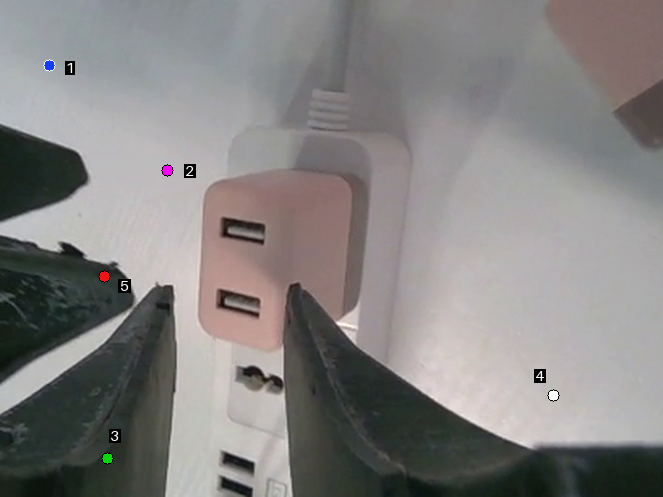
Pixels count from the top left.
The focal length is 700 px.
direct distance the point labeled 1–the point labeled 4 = 226 millimeters
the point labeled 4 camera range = 221 millimeters
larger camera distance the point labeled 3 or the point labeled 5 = the point labeled 5
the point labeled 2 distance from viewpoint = 262 millimeters
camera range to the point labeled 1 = 276 millimeters
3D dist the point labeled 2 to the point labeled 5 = 109 millimeters
